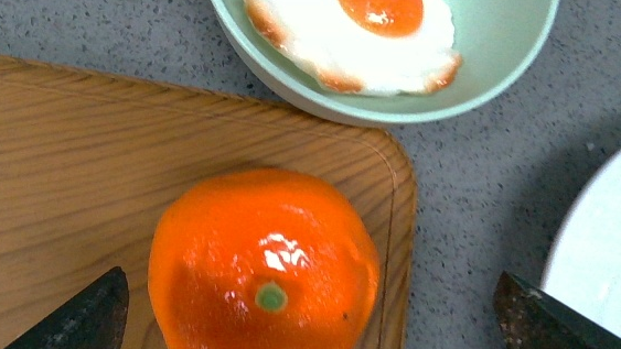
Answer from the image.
(1) Is the orange leftward or rightward of the gripper?
Solution: Left.
(2) How far is the fingertip position from the white plate @ (582, 270) in cm?
Solution: 14.1 centimetres.
(3) Before grasping the wooden board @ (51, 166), should you move the gripper right?
Solution: No.
(4) How far must the jaws travel forward to reach the level of the orange in cm?
Solution: 1.6 centimetres.
